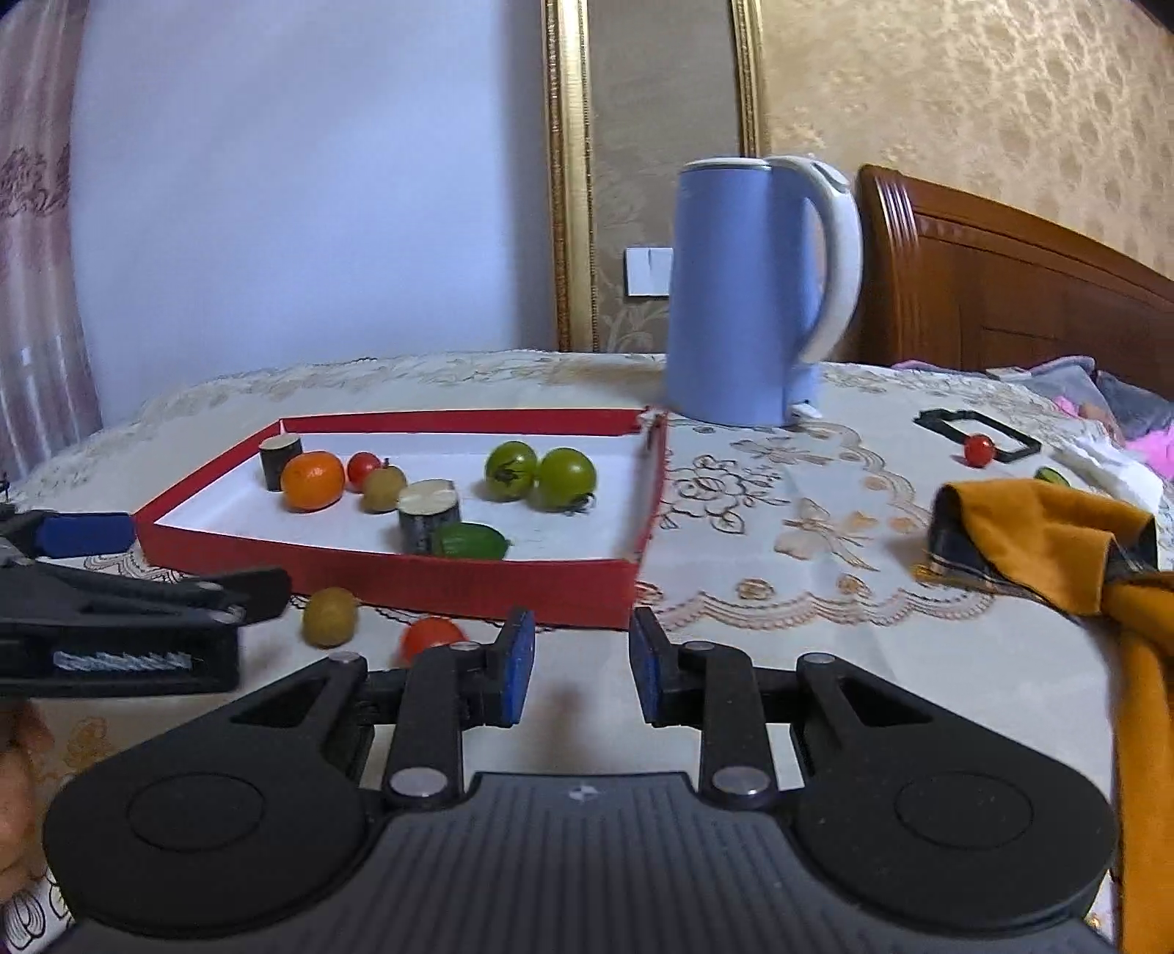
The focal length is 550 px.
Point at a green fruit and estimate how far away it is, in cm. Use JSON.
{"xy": [511, 465], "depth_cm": 32.3}
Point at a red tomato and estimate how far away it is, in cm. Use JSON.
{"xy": [438, 627], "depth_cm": 20.8}
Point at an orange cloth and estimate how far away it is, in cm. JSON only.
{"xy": [1045, 534], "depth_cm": 23.2}
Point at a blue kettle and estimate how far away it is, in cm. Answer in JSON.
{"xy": [752, 329], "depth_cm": 41.9}
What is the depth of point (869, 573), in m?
0.249
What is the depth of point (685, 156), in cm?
84.8
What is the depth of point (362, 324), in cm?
101.9
